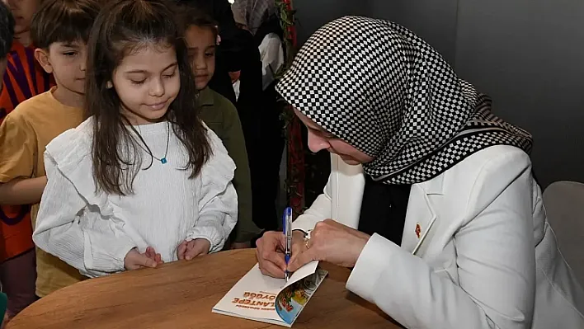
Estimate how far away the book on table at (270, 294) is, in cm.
161.4
